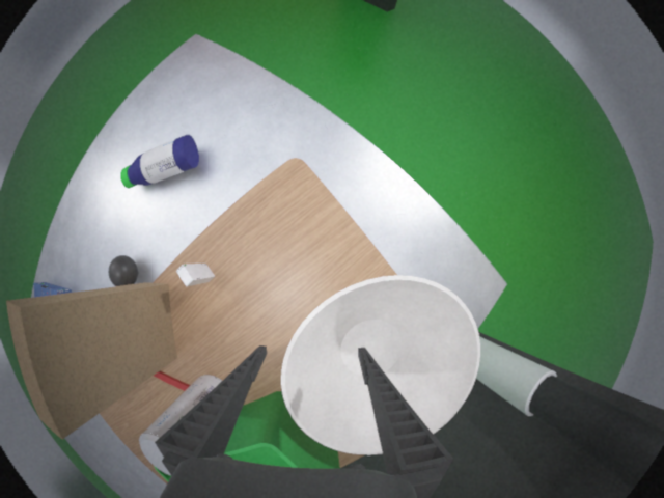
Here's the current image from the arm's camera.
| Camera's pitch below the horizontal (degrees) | 86° |
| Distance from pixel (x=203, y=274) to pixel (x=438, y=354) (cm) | 25.5 cm |
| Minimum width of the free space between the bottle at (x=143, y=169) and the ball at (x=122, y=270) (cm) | 8.6 cm |
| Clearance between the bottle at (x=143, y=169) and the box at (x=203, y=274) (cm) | 11.0 cm |
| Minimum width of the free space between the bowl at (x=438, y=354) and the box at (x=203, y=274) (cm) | 10.8 cm |
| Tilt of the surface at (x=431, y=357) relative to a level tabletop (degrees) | 55° |
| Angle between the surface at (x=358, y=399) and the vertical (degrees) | 35° |
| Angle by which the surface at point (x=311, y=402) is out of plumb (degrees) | 32° |
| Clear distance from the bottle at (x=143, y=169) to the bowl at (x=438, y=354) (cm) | 20.7 cm |
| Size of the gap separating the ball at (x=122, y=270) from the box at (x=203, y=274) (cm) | 9.0 cm |
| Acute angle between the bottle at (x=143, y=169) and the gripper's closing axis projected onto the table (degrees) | 12° |
